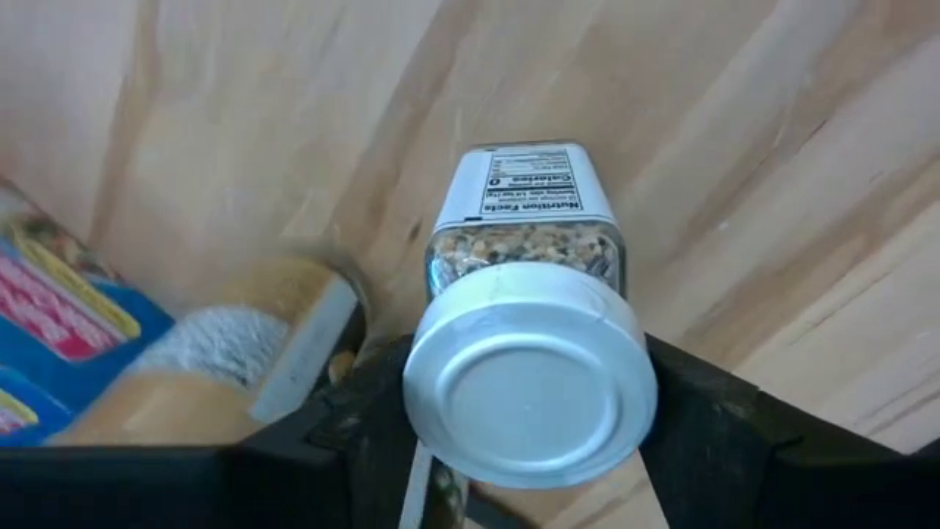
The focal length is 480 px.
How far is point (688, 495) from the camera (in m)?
0.08
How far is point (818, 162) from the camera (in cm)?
16.1
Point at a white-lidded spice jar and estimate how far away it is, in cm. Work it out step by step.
Location: (530, 379)
Opposite edges: (425, 315), (633, 315)
Apparent size = 633 - 425 = 208 px
Physical size ≈ 3.6 cm
Distance = focal length * physical size / apparent size = 480 * 3.6 / 208 = 8.3 cm
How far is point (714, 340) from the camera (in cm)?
19.9
